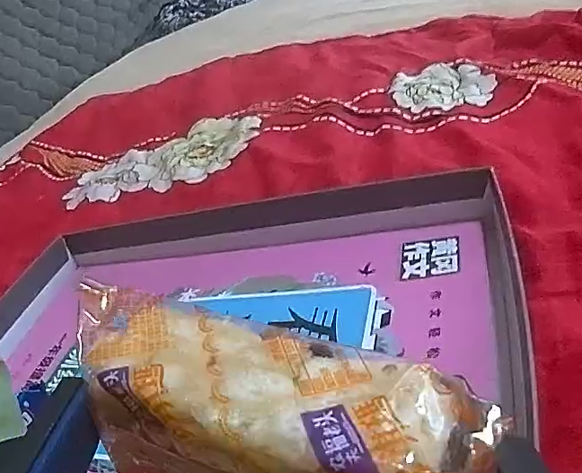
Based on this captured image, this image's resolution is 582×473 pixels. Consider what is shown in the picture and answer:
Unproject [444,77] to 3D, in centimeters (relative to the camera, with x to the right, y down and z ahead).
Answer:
(13.8, -14.2, 46.7)

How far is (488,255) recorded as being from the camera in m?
0.27

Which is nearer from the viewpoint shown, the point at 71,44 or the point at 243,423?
the point at 243,423

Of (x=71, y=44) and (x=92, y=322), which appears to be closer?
(x=92, y=322)

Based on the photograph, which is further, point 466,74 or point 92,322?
point 466,74

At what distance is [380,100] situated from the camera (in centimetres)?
46.0

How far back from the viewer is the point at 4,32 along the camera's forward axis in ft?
2.96

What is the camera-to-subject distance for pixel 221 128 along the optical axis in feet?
1.75

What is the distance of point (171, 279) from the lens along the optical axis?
0.34m

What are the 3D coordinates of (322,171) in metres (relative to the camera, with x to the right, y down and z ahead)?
(0.023, -0.046, 0.389)

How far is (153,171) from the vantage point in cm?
50.4

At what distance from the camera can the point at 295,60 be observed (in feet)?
2.05

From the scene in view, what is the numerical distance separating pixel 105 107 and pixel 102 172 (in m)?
0.22

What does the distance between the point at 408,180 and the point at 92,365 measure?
0.23 metres

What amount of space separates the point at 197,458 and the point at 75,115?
2.425 feet

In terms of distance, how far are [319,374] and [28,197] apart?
0.55 meters

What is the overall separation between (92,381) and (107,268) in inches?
11.36

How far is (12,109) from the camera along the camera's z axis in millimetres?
899

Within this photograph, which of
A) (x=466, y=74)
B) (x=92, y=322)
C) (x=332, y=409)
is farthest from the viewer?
(x=466, y=74)

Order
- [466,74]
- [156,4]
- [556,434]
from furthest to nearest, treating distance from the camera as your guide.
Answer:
[156,4] → [466,74] → [556,434]

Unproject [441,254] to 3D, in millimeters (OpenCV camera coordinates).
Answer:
(79, 9, 284)

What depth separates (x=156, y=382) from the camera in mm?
98

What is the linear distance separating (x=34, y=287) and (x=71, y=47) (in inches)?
34.42
